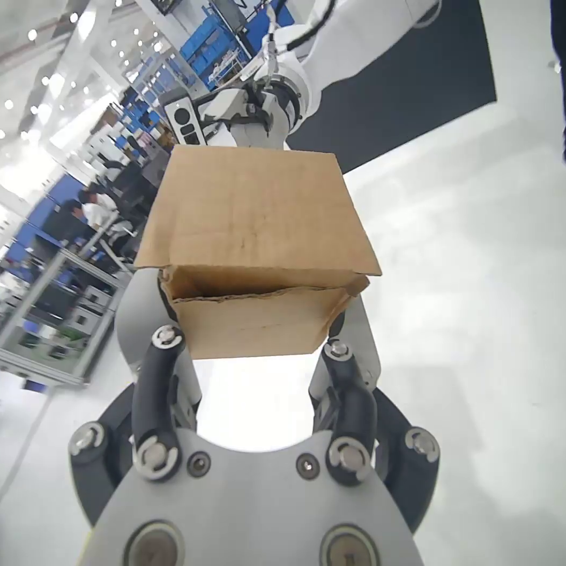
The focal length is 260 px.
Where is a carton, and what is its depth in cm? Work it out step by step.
Position in the image: (251, 224)
Edges: (138, 251), (376, 257)
Apparent size = √((376 - 138)² + (257 - 251)²) = 238 px
True size ≈ 8.5 cm
Distance = focal length · true size / apparent size = 260 · 8.5 / 238 = 9.3 cm
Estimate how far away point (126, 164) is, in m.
4.068
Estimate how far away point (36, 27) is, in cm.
443.4
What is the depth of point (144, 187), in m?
4.057
